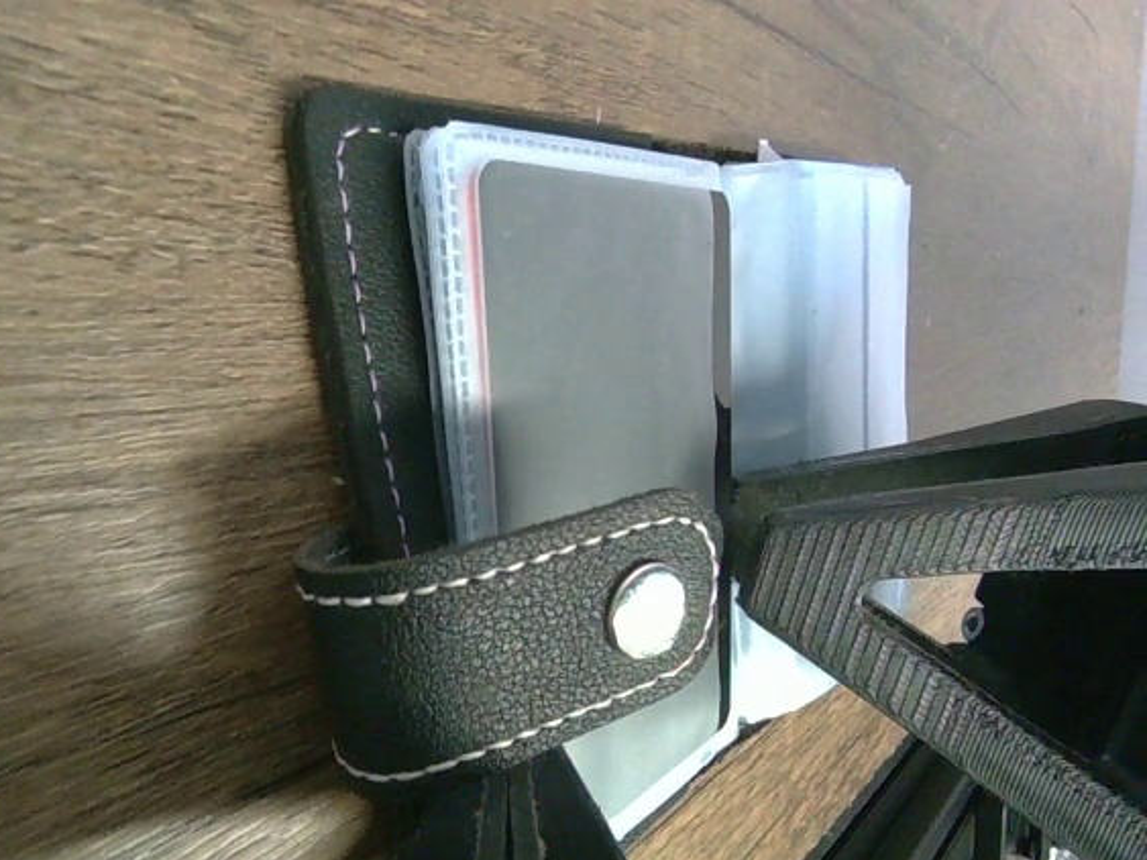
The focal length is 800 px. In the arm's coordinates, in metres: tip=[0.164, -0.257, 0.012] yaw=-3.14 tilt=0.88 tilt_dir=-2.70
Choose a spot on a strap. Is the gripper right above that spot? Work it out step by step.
Strap: pixel (475, 657)
Spot straight below the gripper: (465, 769)
Gap right in the picture ≈ -0.018 m
Gap up in the picture ≈ 0.022 m
Picture right, in the arm's axes = (cos(yaw), sin(yaw)) = (cos(-3.14), sin(-3.14)) = (-1.000, -0.002)
Picture up, in the arm's axes = (-sin(yaw), cos(yaw)) = (0.002, -1.000)
Move = gap right × picture right + gap up × picture up = -0.018 × (-1.000, -0.002) + 0.022 × (0.002, -1.000) = (0.018, -0.022) m
Target = tip + move = (0.164, -0.257) + (0.018, -0.022) = (0.182, -0.279) m
Distance to move = √(0.018² + (-0.022)²) = 0.028 m
Lined up (within 0.02 m)? 0.028 ≥ 0.02, so no
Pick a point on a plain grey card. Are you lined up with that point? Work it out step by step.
Plain grey card: pixel (602, 265)
Spot straight below the gripper: (465, 769)
Gap right in the picture ≈ 0.016 m
Gap up in the picture ≈ 0.062 m
Picture right, in the arm's axes = (cos(yaw), sin(yaw)) = (cos(-3.14), sin(-3.14)) = (-1.000, -0.002)
Picture up, in the arm's axes = (-sin(yaw), cos(yaw)) = (0.002, -1.000)
Move = gap right × picture right + gap up × picture up = 0.016 × (-1.000, -0.002) + 0.062 × (0.002, -1.000) = (-0.016, -0.062) m
Target = tip + move = (0.164, -0.257) + (-0.016, -0.062) = (0.148, -0.319) m
Distance to move = √((-0.016)² + (-0.062)²) = 0.064 m
Lined up (within 0.02 m)? 0.064 ≥ 0.02, so no
